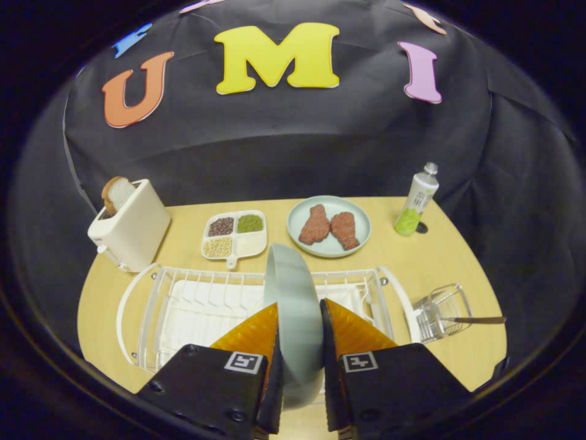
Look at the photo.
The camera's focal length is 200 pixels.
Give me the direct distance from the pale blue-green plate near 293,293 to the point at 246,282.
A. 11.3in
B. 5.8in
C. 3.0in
A
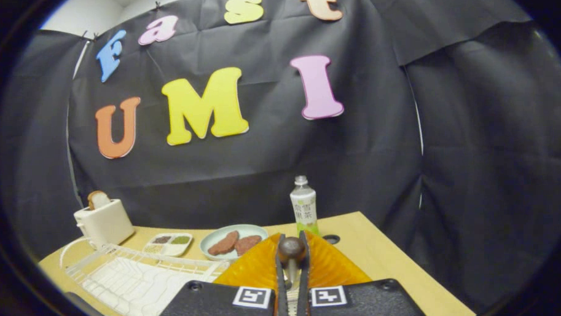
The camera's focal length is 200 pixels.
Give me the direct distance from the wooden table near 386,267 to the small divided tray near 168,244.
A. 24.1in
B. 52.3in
A
